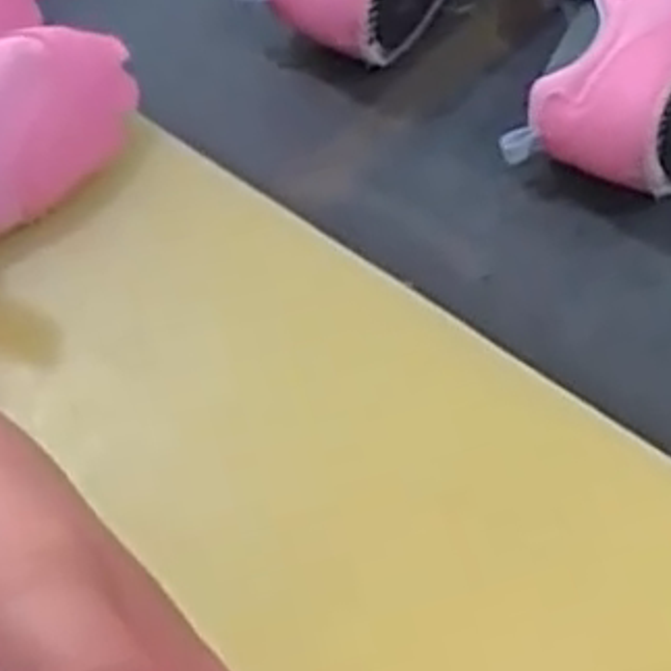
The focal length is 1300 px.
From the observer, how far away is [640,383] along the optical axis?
1.902 ft

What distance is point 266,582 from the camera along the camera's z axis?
508mm

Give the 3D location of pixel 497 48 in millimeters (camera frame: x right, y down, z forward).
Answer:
(89, -157, 712)

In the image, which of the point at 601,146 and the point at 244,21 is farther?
the point at 244,21

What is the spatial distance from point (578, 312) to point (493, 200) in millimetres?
76

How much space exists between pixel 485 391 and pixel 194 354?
0.414 feet

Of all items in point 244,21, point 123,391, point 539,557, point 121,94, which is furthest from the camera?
point 244,21

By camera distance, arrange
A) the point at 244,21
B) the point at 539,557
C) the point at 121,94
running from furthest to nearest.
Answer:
the point at 244,21 → the point at 121,94 → the point at 539,557

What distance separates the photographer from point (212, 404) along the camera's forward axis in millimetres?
547

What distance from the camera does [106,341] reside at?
56.7 cm

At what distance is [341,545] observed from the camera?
507 mm

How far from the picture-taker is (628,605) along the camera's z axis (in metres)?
0.47

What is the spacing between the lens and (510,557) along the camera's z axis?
1.591 ft

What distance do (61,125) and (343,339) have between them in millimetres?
167

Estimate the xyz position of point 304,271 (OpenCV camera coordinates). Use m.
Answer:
(-0.013, -0.028, 0.570)

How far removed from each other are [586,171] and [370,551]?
0.746 ft

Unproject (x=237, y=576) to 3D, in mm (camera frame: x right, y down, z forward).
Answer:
(-37, 93, 509)

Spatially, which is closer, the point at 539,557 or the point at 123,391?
the point at 539,557

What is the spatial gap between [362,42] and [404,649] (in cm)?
33.0

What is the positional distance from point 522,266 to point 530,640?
0.705 ft

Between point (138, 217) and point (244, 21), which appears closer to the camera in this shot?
point (138, 217)

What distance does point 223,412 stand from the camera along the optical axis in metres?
0.54

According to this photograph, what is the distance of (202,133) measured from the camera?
2.259ft
